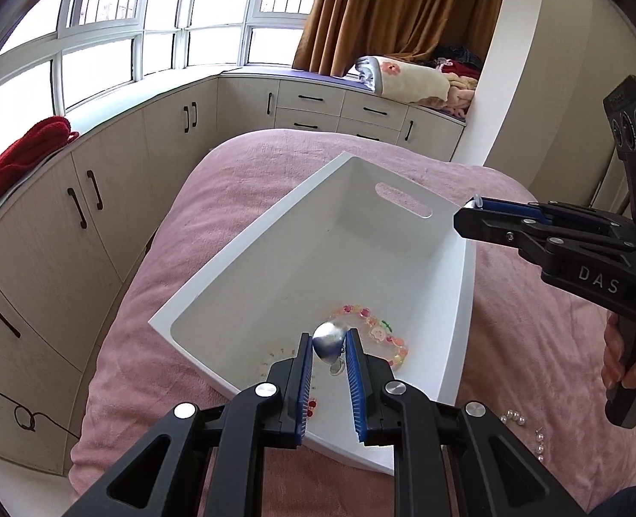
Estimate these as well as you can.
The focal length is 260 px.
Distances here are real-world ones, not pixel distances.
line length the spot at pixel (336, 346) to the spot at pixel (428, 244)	26.0 cm
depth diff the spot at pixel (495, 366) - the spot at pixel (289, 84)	-94.1 cm
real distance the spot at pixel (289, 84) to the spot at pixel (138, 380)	145.3 cm
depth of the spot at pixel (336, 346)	11.9 cm
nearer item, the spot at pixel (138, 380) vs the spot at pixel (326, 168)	the spot at pixel (138, 380)
